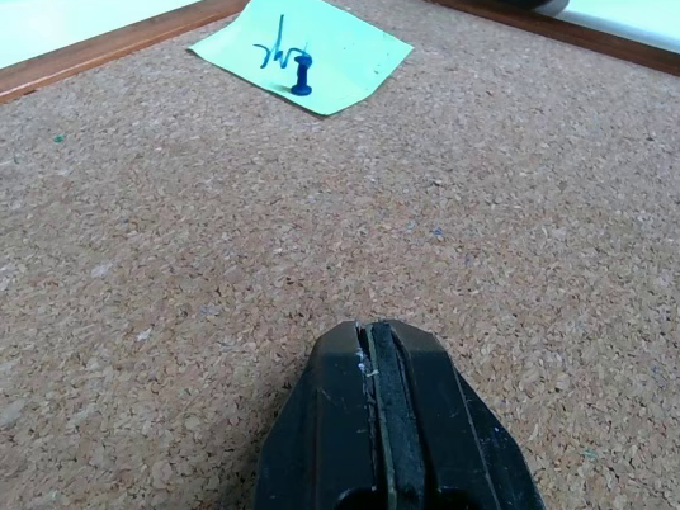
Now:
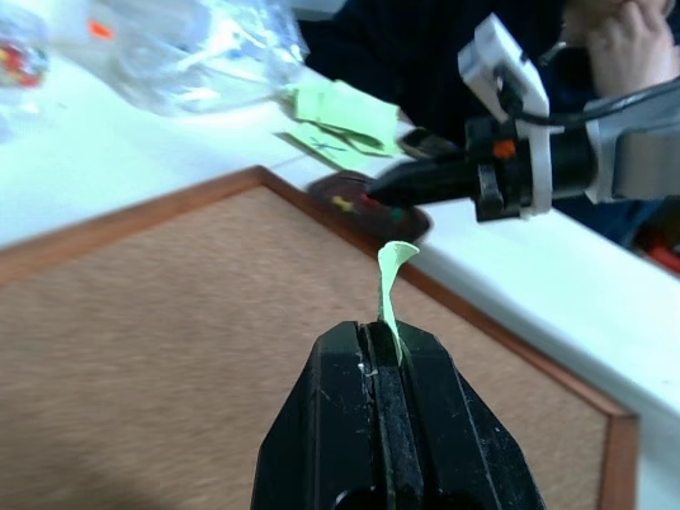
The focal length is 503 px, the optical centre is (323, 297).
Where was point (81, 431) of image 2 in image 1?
[136, 209]
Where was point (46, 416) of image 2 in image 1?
[93, 197]
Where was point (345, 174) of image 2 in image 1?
out of view
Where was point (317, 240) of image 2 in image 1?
[425, 9]
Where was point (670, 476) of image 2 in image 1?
out of view
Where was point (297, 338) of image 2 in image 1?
[410, 99]
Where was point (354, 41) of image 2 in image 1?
out of view
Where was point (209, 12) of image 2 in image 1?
out of view
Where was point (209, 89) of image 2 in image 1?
out of view
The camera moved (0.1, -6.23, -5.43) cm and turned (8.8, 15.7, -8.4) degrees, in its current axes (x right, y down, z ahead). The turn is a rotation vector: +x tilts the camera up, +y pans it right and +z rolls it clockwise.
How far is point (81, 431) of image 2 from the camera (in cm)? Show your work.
Same point in image 1: (136, 209)
Lens distortion: small
Corrected for the turn = (136, 209) rotated by (-8.8, -15.7, 8.4) degrees = (-25, 239)
Parallax in y = 239 − 431 = -192 px
Pixels from centre = 239 − 297 = -58 px
Depth = (focal length × move down − pixels from centre × move ahead) / parallax = (503 × (-6.23) − (-58) × (-5.43)) / (-192) = (-3133.69 − 314.94) / (-192) = -3448.63 / (-192) = 18.0 cm
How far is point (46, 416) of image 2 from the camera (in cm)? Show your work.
Same point in image 1: (93, 197)
Lens distortion: small
Corrected for the turn = (93, 197) rotated by (-8.8, -15.7, 8.4) degrees = (-78, 216)
Parallax in y = 216 − 416 = -200 px
Pixels from centre = 216 − 297 = -81 px
Depth = (focal length × move down − pixels from centre × move ahead) / parallax = (503 × (-6.23) − (-81) × (-5.43)) / (-200) = (-3133.69 − 439.83) / (-200) = -3573.52 / (-200) = 17.9 cm
